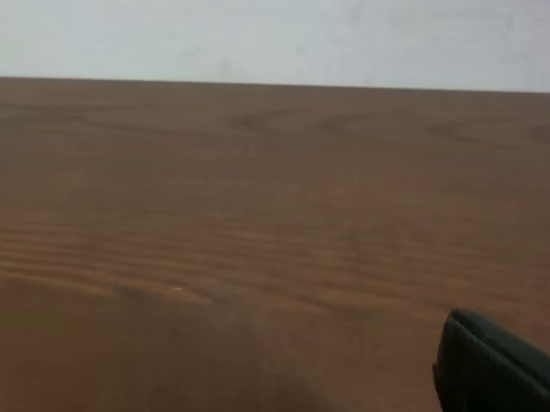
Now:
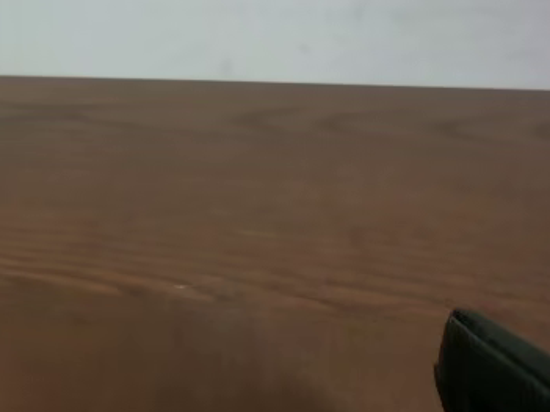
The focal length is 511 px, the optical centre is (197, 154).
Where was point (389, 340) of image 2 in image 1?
[385, 343]
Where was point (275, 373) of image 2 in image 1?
[271, 376]
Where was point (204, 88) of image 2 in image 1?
[202, 90]
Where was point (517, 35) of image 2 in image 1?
[515, 37]
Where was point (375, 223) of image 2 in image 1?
[372, 225]
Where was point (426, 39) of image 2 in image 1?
[424, 41]
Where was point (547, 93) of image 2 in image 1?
[544, 95]
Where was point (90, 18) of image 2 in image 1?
[87, 19]
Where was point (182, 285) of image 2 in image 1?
[179, 287]
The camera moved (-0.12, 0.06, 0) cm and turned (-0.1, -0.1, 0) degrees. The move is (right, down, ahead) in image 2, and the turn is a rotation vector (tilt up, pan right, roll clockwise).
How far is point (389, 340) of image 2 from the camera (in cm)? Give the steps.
Same point in image 1: (385, 343)
Lens distortion: small
Without the rotation = (385, 343) rotated by (0.1, 0.1, 0) degrees = (386, 342)
Disparity in x = 386 - 389 = -3 px, too small to triangulate
Depth by eye ~ 29.6 cm
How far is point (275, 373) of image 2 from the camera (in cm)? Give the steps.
Same point in image 1: (271, 376)
Lens distortion: small
Without the rotation = (271, 376) rotated by (0.1, 0.1, 0) degrees = (272, 375)
Disparity in x = 272 - 275 = -3 px, too small to triangulate
Depth by eye ~ 28.0 cm
